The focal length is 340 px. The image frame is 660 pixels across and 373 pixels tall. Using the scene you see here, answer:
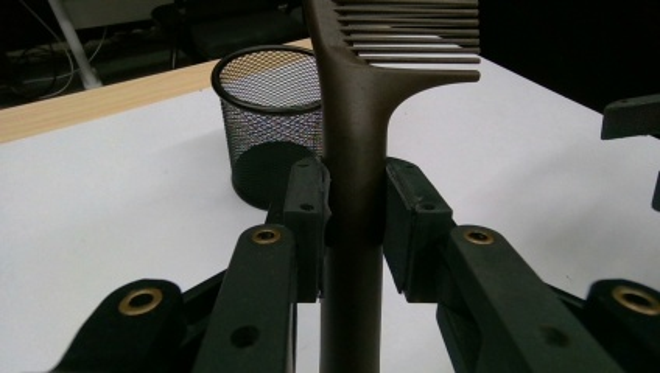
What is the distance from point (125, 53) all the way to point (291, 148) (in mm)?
1909

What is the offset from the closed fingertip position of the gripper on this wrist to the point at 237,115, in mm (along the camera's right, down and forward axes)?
(-69, -48, 105)

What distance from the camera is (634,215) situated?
30.8 cm

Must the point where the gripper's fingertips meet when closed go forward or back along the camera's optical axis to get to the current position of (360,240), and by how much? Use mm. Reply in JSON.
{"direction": "back", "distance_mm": 22}

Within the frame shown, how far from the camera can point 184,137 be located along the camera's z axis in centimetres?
32.7

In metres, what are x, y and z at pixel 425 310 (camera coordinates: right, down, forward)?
(0.064, 0.083, 0.227)

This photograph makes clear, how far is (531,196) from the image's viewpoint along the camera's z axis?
313 mm

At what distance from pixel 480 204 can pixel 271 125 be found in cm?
19.9

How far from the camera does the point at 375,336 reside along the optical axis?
9.4cm

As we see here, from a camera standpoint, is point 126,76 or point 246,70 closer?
point 246,70

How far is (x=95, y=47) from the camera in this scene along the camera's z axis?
162.1 centimetres

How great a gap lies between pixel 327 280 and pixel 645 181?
0.41 metres

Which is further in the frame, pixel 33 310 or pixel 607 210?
pixel 607 210

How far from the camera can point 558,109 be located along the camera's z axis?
1.397 ft

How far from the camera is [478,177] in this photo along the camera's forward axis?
32.4 cm

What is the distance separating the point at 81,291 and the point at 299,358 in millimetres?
146

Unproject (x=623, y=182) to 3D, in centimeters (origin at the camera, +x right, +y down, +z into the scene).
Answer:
(29.6, -0.4, 33.8)

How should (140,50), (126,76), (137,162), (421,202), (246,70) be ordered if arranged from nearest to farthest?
(421,202) < (246,70) < (137,162) < (126,76) < (140,50)

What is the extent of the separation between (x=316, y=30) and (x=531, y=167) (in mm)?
331

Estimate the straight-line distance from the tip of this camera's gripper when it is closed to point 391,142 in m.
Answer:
0.25

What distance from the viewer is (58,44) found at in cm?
157.6

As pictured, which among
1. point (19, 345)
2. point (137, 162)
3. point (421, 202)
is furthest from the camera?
point (137, 162)

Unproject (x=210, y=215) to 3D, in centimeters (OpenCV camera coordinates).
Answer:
(-9.4, 2.2, 26.6)

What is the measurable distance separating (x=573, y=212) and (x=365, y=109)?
1.005 ft

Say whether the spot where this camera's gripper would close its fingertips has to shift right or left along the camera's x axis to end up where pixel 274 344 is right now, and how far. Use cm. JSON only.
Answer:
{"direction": "left", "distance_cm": 1.7}

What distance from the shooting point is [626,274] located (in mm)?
262

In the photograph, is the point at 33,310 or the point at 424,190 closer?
the point at 424,190
